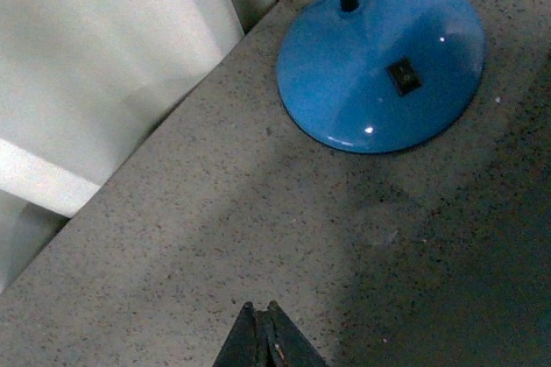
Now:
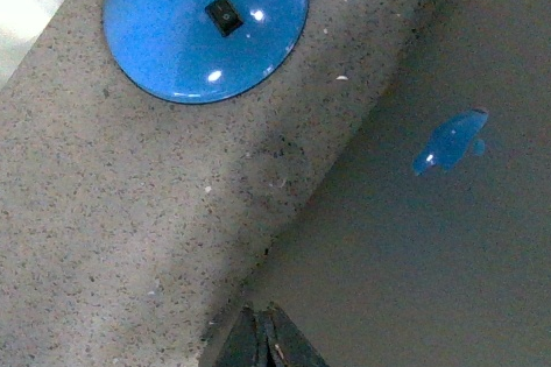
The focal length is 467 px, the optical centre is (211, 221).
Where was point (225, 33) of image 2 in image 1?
[402, 92]
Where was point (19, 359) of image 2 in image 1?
[153, 363]
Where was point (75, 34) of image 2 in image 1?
[245, 74]
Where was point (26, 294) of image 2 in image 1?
[168, 304]
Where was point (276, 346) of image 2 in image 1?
on the gripper
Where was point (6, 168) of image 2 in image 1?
[165, 186]
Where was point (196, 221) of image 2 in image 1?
[343, 264]
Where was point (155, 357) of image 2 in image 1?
out of view
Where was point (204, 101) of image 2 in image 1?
[366, 152]
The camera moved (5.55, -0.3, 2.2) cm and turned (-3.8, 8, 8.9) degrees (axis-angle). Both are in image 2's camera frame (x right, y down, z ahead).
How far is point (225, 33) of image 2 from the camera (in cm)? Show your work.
Match in image 1: (402, 92)
Lens distortion: small
With the camera's turn undone = (402, 92) rotated by (3.8, -8, -8.9) degrees = (309, 42)
Parallax in x = 309 - 225 = 84 px
Pixels from centre = 309 - 211 = 98 px
Depth = (focal length × move right - pixels from centre × move ahead) / parallax = (467 × 5.55 - 98 × 2.2) / 84 = (2591.85 - 215.6) / 84 = 2376.25 / 84 = 28.3 cm
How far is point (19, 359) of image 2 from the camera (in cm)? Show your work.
Match in image 1: (153, 363)
Lens distortion: small
With the camera's turn undone = (153, 363) rotated by (3.8, -8, -8.9) degrees = (108, 345)
Parallax in x = 108 - 19 = 89 px
Pixels from centre = 108 - 211 = -103 px
Depth = (focal length × move right - pixels from centre × move ahead) / parallax = (467 × 5.55 - (-103) × 2.2) / 89 = (2591.85 - (-226.6)) / 89 = 2818.45 / 89 = 31.7 cm
